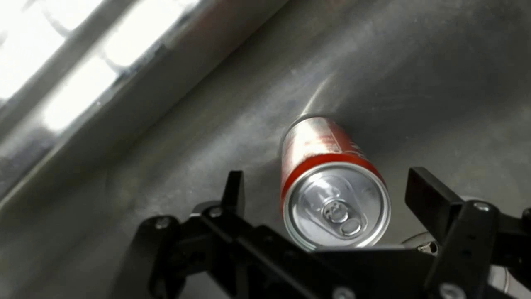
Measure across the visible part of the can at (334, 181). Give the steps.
True size ≈ 5.2 cm
Opposite edges: (281, 185), (382, 179)
Size in the image = √((382 − 281)² + (185 − 179)²) = 101 px
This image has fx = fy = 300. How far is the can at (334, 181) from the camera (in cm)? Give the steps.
Depth = focal length × true size / size in the image = 300 × 5.2 / 101 = 15.4 cm
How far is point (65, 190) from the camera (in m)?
0.182
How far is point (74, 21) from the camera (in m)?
0.112
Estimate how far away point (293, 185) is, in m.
0.157
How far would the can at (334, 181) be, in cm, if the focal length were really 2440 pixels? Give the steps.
Depth = focal length × true size / size in the image = 2440 × 5.2 / 101 = 125.6 cm
